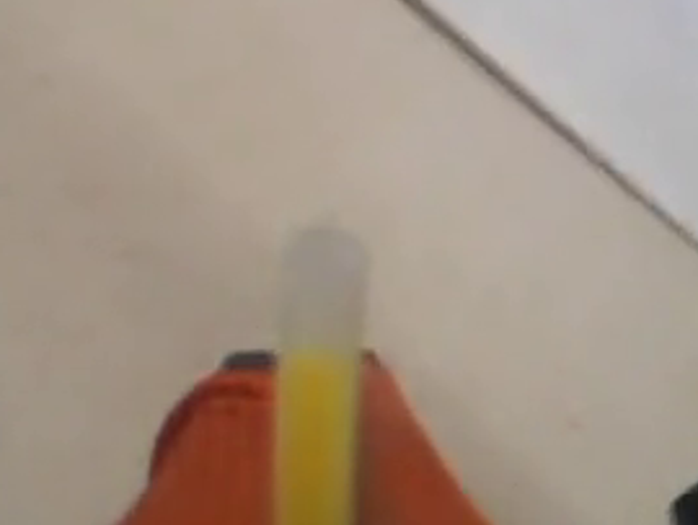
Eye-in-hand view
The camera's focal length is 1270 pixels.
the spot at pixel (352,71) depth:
29.0 inches
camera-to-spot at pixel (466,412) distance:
23.4 inches
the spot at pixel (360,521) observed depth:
3.5 inches
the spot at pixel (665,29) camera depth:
40.6 inches
